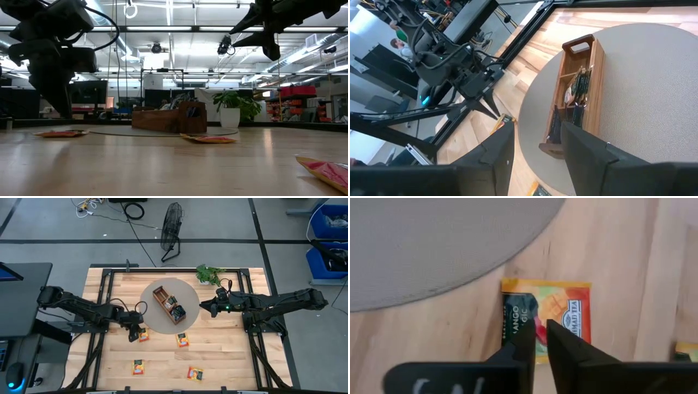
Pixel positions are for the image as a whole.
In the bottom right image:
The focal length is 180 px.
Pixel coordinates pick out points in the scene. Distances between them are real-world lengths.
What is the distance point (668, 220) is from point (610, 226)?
0.271ft

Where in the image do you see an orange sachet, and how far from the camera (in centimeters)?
(554, 302), 14.0 centimeters

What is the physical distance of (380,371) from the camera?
0.106 meters

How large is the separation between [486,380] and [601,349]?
144mm

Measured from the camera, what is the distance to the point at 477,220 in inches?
5.15

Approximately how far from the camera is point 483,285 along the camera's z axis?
0.422 feet

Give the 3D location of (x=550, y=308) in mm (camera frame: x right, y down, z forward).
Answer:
(20, 9, 138)

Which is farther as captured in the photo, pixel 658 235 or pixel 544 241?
pixel 658 235

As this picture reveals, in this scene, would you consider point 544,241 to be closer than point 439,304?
No

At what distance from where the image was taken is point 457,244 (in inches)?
4.93

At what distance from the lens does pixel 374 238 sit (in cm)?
11.1

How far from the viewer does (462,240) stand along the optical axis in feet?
0.415

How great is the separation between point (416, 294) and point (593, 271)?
0.141 metres

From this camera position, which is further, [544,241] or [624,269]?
[624,269]

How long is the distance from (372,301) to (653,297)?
0.235 metres

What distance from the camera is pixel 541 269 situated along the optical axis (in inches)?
5.64

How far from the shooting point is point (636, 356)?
16.5cm

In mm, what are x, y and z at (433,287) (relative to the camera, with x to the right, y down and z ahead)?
(-62, -7, 118)
